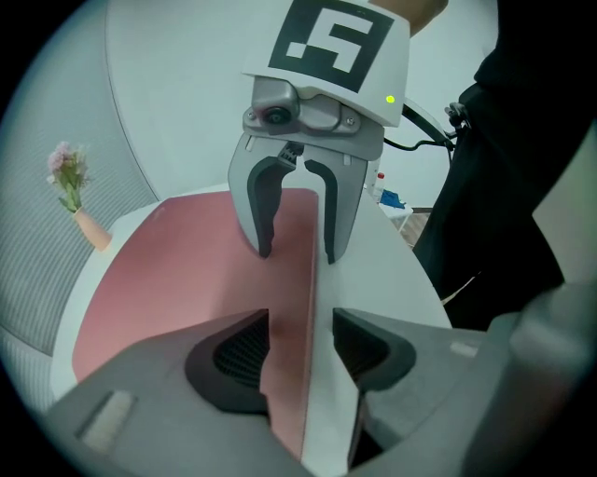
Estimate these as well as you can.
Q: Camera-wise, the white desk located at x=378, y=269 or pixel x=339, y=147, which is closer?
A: Looking at the white desk located at x=378, y=269 and pixel x=339, y=147, what sits nearer the lens is pixel x=339, y=147.
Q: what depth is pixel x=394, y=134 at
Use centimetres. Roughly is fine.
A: From the viewpoint of this photo, pixel x=394, y=134 is 96 centimetres away.
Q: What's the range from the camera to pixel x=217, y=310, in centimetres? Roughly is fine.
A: From the lens, pixel x=217, y=310 is about 12 centimetres away.
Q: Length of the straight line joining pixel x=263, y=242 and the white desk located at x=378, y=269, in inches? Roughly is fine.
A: The segment joining pixel x=263, y=242 and the white desk located at x=378, y=269 has a length of 5 inches.
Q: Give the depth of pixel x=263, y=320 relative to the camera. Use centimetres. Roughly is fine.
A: Pixel x=263, y=320 appears at a camera distance of 7 centimetres.
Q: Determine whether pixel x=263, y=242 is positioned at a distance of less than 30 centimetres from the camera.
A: Yes.
